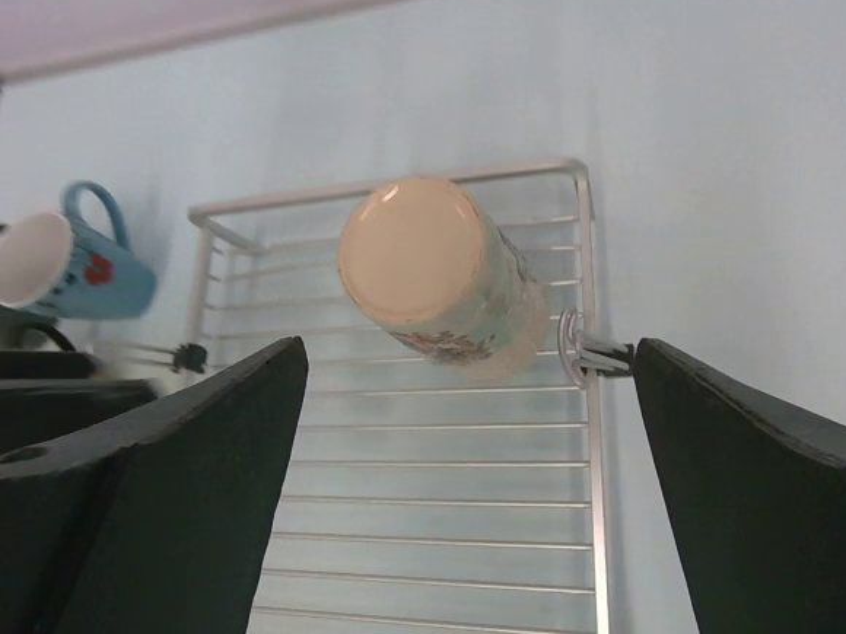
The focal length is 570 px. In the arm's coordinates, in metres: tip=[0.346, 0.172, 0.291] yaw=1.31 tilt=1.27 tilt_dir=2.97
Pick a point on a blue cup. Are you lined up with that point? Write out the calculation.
Blue cup: pixel (63, 270)
Where the gripper would land if lowered vertically: (588, 446)
Gap right in the image ≈ -0.371 m
Gap up in the image ≈ 0.131 m
Image right, in the arm's axes = (cos(yaw), sin(yaw)) = (cos(1.31), sin(1.31)) = (0.258, 0.966)
Image up, in the arm's axes = (-sin(yaw), cos(yaw)) = (-0.966, 0.258)
Move = gap right * image right + gap up * image up = -0.371 * (0.258, 0.966) + 0.131 * (-0.966, 0.258) = (-0.222, -0.325) m
Goal = tip + move = (0.346, 0.172) + (-0.222, -0.325) = (0.124, -0.153) m
Length of the move = sqrt((-0.222)^2 + (-0.325)^2) = 0.394 m
Lined up (within 0.02 m)? 0.394 >= 0.02, so no
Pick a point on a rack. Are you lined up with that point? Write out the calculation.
Rack: pixel (442, 506)
Where the gripper would land if lowered vertically: (588, 446)
Gap right in the image ≈ -0.106 m
Gap up in the image ≈ -0.038 m
Image right, in the arm's axes = (cos(yaw), sin(yaw)) = (cos(1.31), sin(1.31)) = (0.258, 0.966)
Image up, in the arm's axes = (-sin(yaw), cos(yaw)) = (-0.966, 0.258)
Move = gap right * image right + gap up * image up = -0.106 * (0.258, 0.966) + (-0.038) * (-0.966, 0.258) = (0.009, -0.112) m
Goal = tip + move = (0.346, 0.172) + (0.009, -0.112) = (0.355, 0.060) m
Length of the move = sqrt(0.009^2 + (-0.112)^2) = 0.112 m
Lined up (within 0.02 m)? 0.112 >= 0.02, so no
